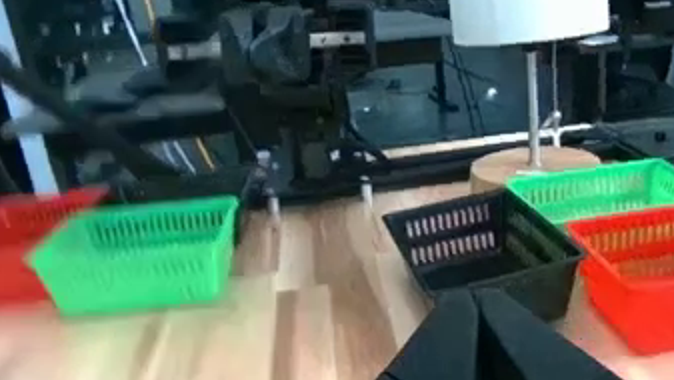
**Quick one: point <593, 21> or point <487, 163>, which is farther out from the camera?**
point <487, 163>

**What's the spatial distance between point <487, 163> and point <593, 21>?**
0.192 metres

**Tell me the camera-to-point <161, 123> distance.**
1.107 metres

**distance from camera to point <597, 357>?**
0.392 metres

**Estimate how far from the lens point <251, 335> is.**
0.490 metres

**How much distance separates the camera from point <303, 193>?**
0.740 metres

